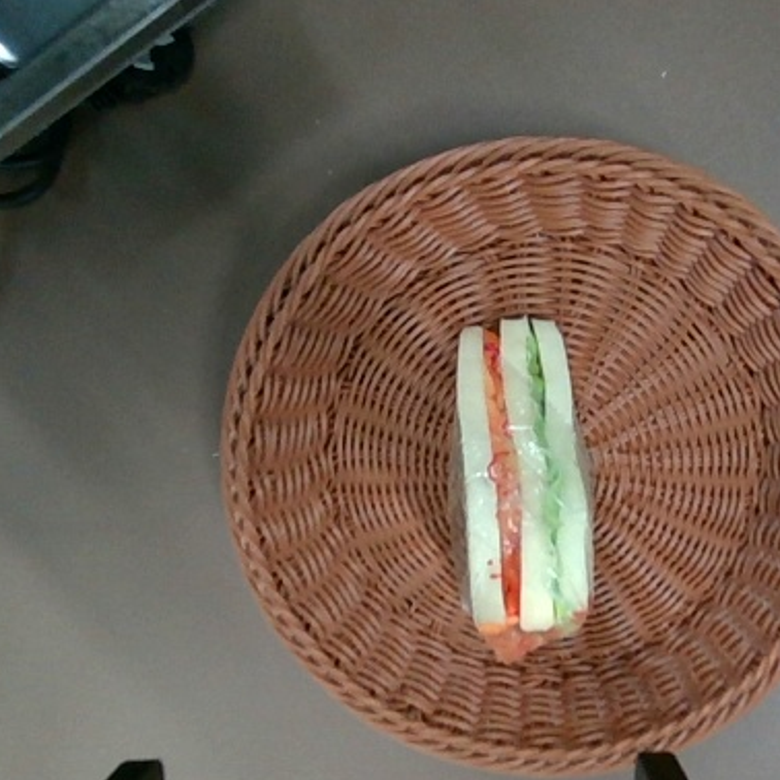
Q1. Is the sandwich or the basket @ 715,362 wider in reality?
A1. The basket

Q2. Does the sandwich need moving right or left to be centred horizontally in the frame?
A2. Left

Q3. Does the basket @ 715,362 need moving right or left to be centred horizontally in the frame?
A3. Left

